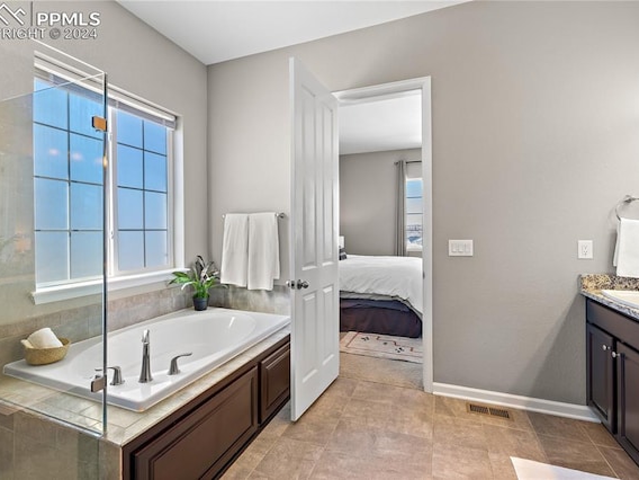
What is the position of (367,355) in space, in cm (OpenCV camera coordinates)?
(46, 112, 316)

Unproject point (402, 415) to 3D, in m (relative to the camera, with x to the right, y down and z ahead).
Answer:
(0.55, 1.16, 2.15)

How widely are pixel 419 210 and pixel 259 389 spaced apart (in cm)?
533

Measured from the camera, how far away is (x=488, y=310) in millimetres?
2289

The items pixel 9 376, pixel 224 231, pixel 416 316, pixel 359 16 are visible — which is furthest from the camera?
pixel 416 316

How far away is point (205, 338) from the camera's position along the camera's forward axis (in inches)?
104

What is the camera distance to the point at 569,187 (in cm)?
211

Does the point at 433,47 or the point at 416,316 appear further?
the point at 416,316

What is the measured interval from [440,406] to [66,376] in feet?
7.18

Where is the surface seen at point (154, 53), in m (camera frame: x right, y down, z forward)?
(-1.29, -1.46, 2.55)

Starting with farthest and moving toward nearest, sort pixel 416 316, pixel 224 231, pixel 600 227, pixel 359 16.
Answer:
pixel 416 316 → pixel 224 231 → pixel 359 16 → pixel 600 227

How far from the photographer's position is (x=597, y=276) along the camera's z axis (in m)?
2.04

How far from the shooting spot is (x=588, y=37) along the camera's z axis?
81.3 inches

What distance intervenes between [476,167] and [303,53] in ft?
5.63

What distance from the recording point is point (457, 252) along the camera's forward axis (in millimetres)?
2357

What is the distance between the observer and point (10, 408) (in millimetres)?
1407

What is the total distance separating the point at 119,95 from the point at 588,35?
3.16m

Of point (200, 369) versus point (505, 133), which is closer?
point (200, 369)

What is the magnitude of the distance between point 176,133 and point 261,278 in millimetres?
1482

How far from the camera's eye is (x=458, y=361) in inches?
93.0

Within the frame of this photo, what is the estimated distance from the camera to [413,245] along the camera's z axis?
6.55m

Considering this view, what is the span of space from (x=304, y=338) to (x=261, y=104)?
2.07 m
